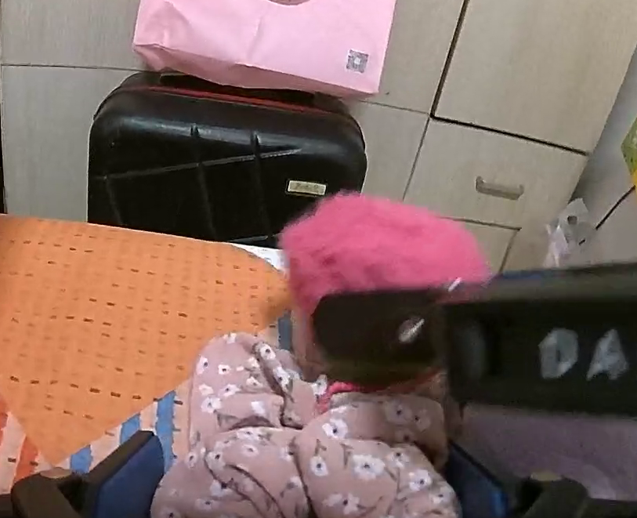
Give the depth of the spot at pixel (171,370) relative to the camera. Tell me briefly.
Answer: 185 millimetres or so.
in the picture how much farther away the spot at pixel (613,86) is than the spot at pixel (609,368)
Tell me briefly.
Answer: Close to 868 millimetres.
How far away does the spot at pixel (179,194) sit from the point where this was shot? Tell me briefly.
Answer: It's roughly 709 millimetres from the lens.
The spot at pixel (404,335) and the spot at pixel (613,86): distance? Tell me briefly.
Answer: Estimated: 1025 millimetres.
